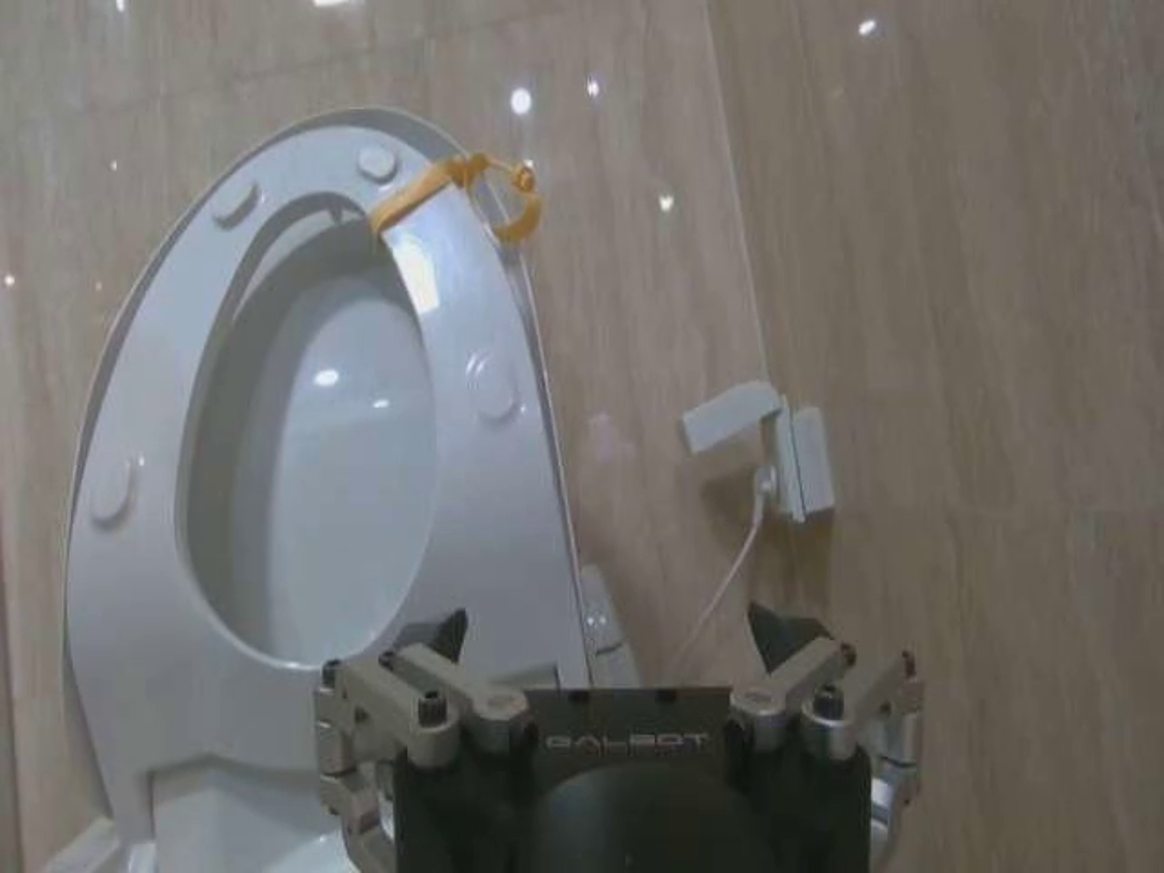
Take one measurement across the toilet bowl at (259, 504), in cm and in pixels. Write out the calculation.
Real size ~ 36.8 cm
Endpoints: (70, 535), (556, 456)
Apparent size = sqrt((556 - 70)**2 + (535 - 456)**2) = 492 px
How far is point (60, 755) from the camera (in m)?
0.755
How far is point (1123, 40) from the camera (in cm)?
28.5
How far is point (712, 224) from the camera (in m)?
0.822
